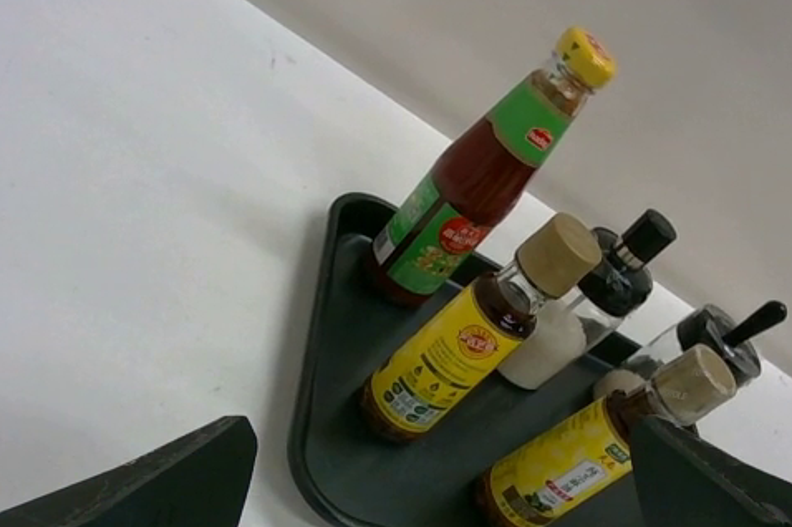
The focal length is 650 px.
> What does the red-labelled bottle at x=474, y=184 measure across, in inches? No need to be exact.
2 inches
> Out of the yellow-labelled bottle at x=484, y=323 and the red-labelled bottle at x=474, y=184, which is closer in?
the yellow-labelled bottle
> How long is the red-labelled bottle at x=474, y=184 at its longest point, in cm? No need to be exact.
19 centimeters
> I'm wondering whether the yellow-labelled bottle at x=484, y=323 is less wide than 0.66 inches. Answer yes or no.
no
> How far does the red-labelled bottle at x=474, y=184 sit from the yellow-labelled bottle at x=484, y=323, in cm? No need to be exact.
10 centimeters
